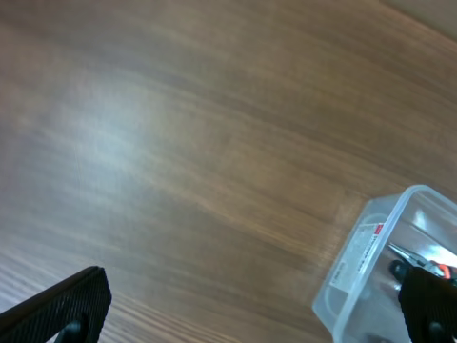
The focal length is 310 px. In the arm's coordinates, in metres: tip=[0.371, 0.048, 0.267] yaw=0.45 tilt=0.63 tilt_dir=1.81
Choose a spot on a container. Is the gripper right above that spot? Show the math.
Container: pixel (414, 219)
Going straight down, the gripper lands at: (221, 237)
Gap right in the picture: about 0.256 m
Gap up in the picture: about 0.024 m
Picture right, in the arm's axes = (cos(yaw), sin(yaw)) = (cos(0.45), sin(0.45)) = (0.900, 0.435)
Picture up, in the arm's axes = (-sin(yaw), cos(yaw)) = (-0.435, 0.900)
Move = gap right * picture right + gap up * picture up = 0.256 * (0.900, 0.435) + 0.024 * (-0.435, 0.900) = (0.220, 0.133) m
New position = tip + move = (0.371, 0.048) + (0.220, 0.133) = (0.591, 0.181) m
Length of the move = sqrt(0.220^2 + 0.133^2) = 0.257 m
Lined up (within 0.02 m)? 0.257 >= 0.02, so no
